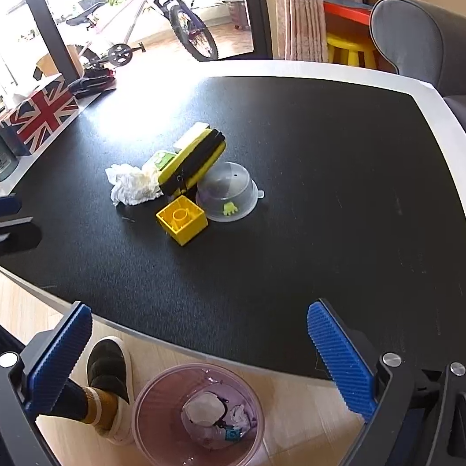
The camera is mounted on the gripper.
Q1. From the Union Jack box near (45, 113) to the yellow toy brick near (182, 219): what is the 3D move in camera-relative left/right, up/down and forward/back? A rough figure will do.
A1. right 30cm, down 23cm, back 22cm

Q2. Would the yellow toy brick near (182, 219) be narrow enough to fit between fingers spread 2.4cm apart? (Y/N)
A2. N

